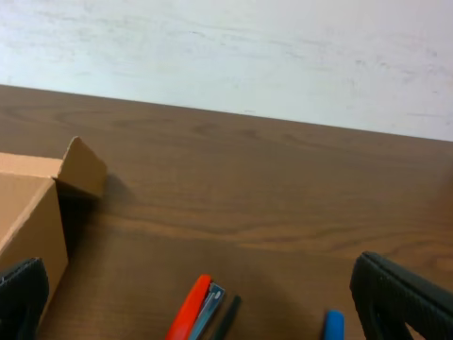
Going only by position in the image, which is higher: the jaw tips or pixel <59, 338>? In the image, the jaw tips appear higher than pixel <59, 338>.
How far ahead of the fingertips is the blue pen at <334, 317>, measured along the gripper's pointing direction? Something like 11.0 cm.
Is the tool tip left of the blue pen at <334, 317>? yes
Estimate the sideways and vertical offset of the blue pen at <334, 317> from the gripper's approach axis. It's 11.9 cm to the right and 15.0 cm down in the gripper's frame.
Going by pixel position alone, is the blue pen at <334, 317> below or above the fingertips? In the shot, the blue pen at <334, 317> is below the fingertips.
